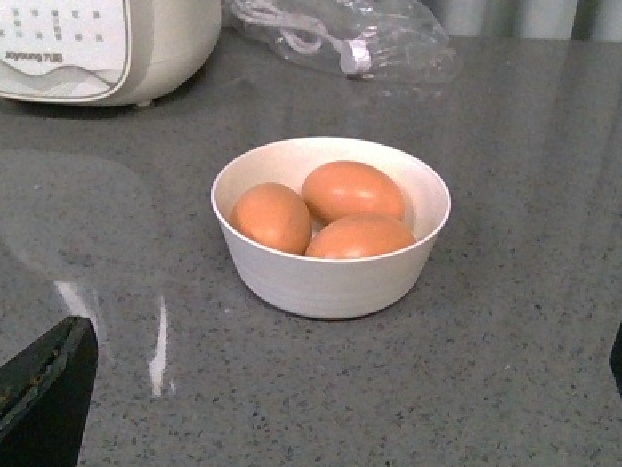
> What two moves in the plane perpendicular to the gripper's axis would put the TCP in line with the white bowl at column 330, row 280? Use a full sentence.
The in-plane displacement from the gripper axis to the white bowl at column 330, row 280 amounts to 9 mm to the right and 106 mm down.
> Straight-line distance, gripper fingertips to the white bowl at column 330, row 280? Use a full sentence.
The separation between the fingertips and the white bowl at column 330, row 280 measures 183 mm.
